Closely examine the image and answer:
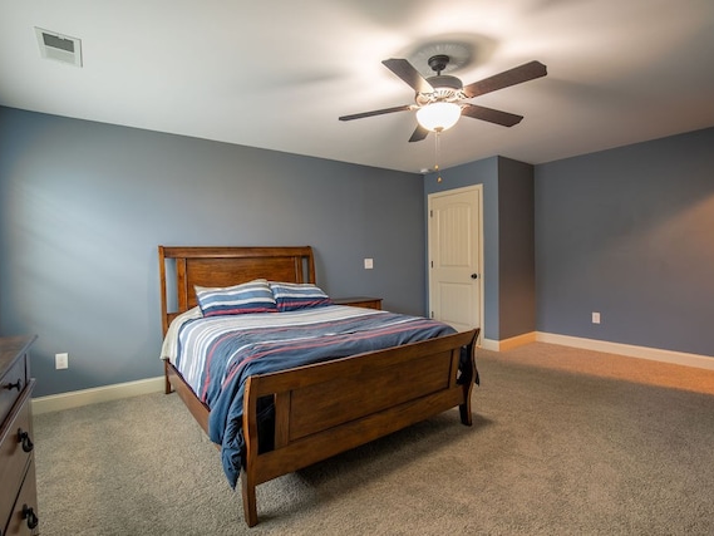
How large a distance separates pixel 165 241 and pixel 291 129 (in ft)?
4.95

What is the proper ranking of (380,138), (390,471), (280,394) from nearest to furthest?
1. (280,394)
2. (390,471)
3. (380,138)

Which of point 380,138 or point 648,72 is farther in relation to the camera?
point 380,138

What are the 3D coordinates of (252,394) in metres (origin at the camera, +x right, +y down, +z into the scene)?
(-0.44, 0.54, 1.61)

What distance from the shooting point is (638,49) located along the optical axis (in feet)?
7.27

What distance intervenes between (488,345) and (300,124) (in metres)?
3.26

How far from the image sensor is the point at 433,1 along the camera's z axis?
1.76 m

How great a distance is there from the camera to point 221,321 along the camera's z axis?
281 cm

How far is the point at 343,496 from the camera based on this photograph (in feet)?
6.08

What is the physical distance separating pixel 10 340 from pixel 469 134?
3.63 m

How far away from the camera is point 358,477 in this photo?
78.8 inches

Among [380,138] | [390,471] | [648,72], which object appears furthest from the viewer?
[380,138]

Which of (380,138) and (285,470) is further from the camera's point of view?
(380,138)

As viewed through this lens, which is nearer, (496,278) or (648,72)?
(648,72)

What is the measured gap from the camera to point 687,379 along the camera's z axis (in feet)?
11.4

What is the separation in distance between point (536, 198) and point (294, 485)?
14.6 feet

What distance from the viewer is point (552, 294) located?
4853 mm

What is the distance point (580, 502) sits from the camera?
5.90 feet

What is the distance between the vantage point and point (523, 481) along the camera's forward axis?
77.2 inches

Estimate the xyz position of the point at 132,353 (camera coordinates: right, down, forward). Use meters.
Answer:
(-1.94, 0.73, 3.24)

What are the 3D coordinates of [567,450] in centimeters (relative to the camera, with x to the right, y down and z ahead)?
(123, 106, 227)

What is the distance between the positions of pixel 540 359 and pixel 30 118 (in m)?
5.09

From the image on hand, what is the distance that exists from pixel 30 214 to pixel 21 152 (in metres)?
0.46
